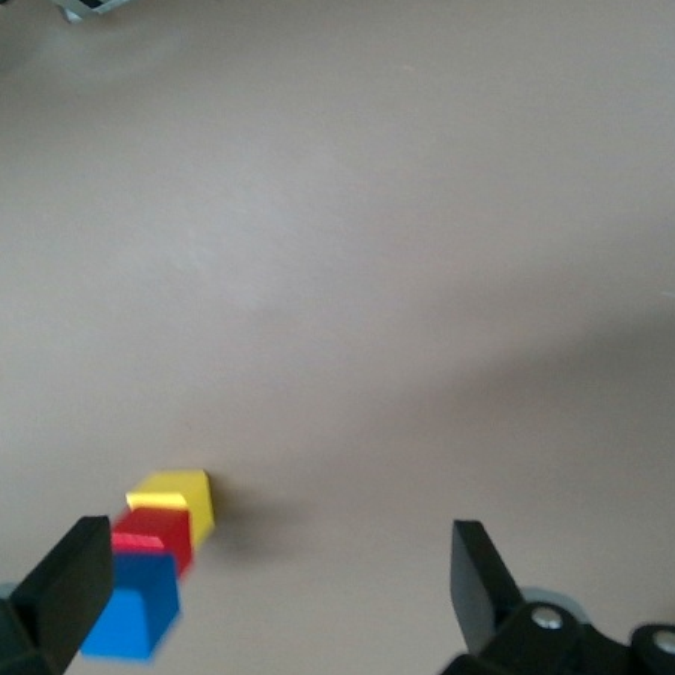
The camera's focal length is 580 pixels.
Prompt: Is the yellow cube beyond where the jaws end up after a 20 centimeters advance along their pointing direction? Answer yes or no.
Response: yes

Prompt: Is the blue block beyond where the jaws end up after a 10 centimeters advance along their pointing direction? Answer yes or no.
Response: yes

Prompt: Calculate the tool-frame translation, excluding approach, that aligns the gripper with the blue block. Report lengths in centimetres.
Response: 10.2 centimeters to the left, then 13.7 centimeters down

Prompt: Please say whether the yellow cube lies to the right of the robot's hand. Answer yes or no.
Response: no

